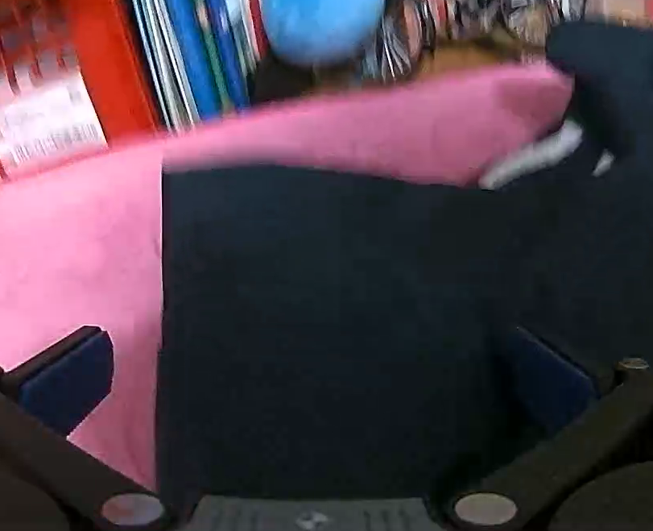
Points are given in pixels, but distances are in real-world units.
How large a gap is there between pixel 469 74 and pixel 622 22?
11.1cm

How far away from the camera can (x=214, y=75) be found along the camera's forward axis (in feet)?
1.047

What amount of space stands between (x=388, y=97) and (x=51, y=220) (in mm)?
185

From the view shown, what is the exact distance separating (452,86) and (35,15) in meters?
0.226

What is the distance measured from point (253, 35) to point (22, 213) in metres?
0.157

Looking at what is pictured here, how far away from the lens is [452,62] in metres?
0.337

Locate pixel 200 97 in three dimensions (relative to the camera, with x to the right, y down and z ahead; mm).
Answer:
(-71, -93, 323)

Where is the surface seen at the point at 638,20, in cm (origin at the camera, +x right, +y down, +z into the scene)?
(21.1, -15.7, 34.1)

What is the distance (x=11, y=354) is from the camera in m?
0.200

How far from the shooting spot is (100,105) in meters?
0.301

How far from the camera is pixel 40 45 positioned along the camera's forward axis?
0.274 meters

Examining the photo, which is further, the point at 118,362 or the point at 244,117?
the point at 244,117

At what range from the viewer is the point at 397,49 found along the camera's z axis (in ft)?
1.071

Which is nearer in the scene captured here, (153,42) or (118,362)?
(118,362)

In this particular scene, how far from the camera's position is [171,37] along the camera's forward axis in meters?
0.299

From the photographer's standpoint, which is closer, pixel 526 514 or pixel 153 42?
pixel 526 514

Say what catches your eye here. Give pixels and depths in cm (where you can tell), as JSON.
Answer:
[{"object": "white label", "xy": [536, 153], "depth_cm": 21.7}, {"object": "dark navy garment", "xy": [394, 277]}]

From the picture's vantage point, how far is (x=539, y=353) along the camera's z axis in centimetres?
12.0
